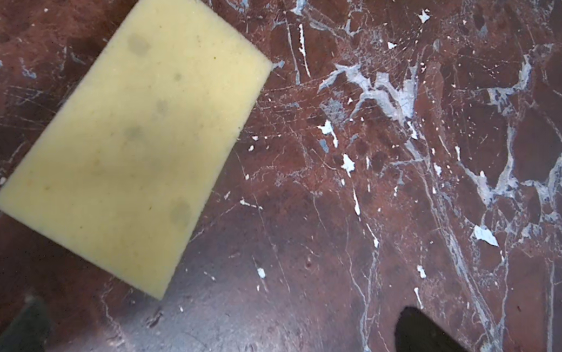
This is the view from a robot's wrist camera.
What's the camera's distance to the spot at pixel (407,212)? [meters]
Somewhere near 0.258 m.
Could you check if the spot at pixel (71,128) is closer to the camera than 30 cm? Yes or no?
Yes
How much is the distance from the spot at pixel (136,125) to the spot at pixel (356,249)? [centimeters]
My estimate is 14.7 cm.
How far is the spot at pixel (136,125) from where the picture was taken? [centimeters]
It's roughly 14.1 cm from the lens.
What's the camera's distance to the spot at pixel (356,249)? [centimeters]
That's 23.1 cm.
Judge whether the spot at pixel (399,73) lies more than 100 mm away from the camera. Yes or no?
Yes
